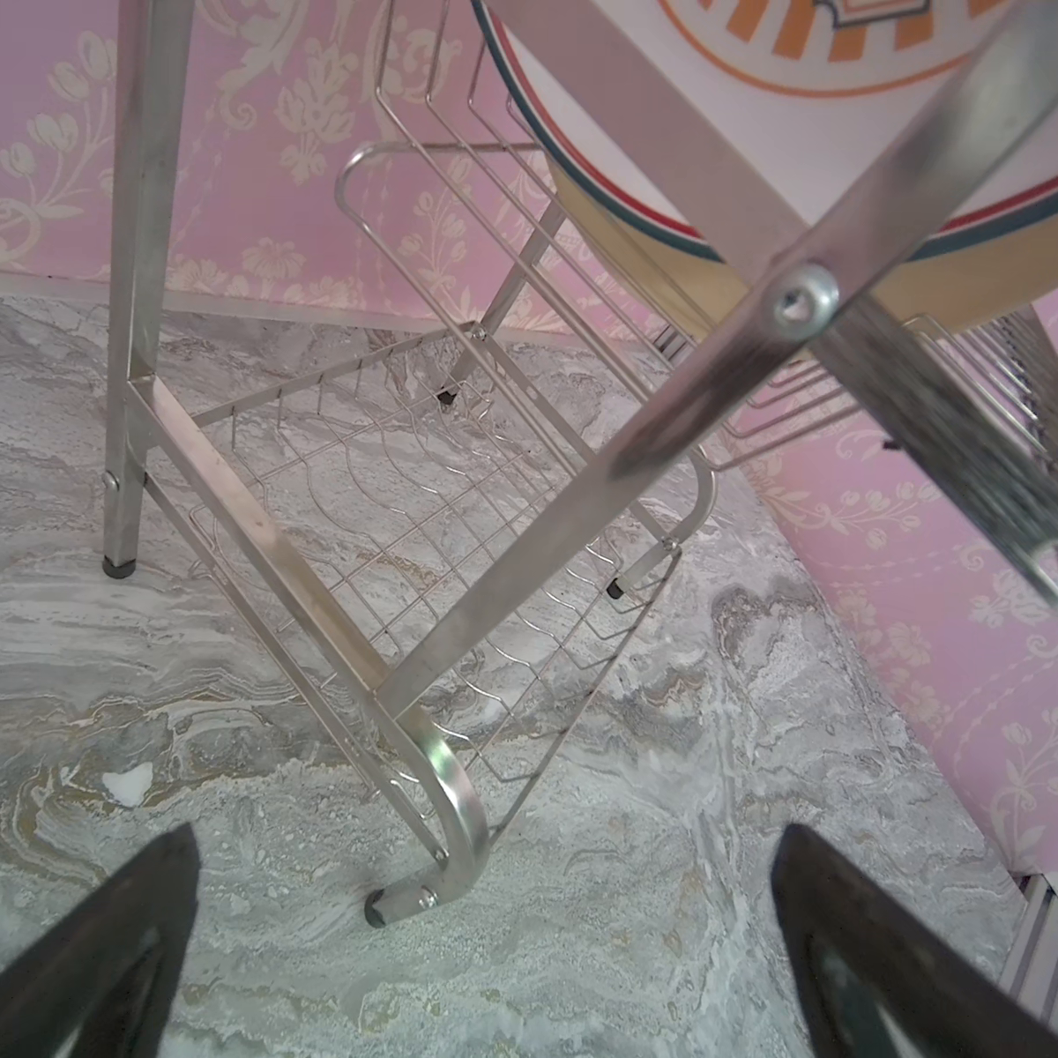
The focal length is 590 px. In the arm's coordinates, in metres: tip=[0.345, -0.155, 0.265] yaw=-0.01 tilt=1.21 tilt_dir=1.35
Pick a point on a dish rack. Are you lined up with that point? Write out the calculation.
Dish rack: pixel (442, 553)
Where the gripper would land if lowered vertically: (210, 976)
Offset right in the picture ≈ 0.102 m
Offset up in the picture ≈ 0.254 m
Picture right, in the arm's axes = (cos(yaw), sin(yaw)) = (cos(-0.01), sin(-0.01)) = (1.000, -0.010)
Picture up, in the arm's axes = (-sin(yaw), cos(yaw)) = (0.010, 1.000)
Move = offset right · picture right + offset up · picture up = 0.102 · (1.000, -0.010) + 0.254 · (0.010, 1.000) = (0.105, 0.253) m
Target = tip + move = (0.345, -0.155) + (0.105, 0.253) = (0.450, 0.098) m
Distance to move = √(0.105² + 0.253²) = 0.274 m
Lined up (within 0.02 m)? 0.274 ≥ 0.02, so no
